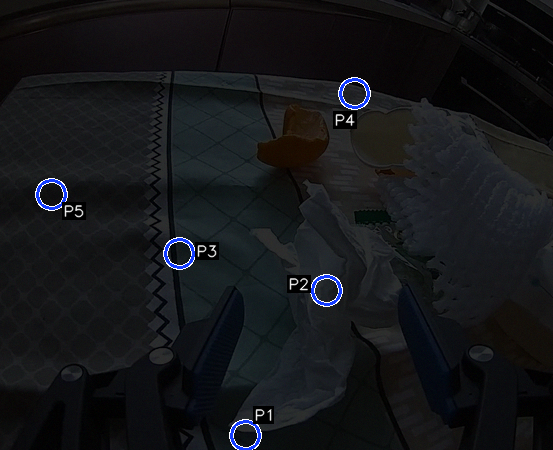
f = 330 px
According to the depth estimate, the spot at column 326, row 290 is 4.9 inches from the camera.
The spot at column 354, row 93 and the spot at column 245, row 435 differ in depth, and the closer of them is the spot at column 245, row 435.
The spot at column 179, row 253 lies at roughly 6.5 inches from the camera.
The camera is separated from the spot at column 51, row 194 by 6.4 inches.
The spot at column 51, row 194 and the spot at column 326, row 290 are 6.5 inches apart.
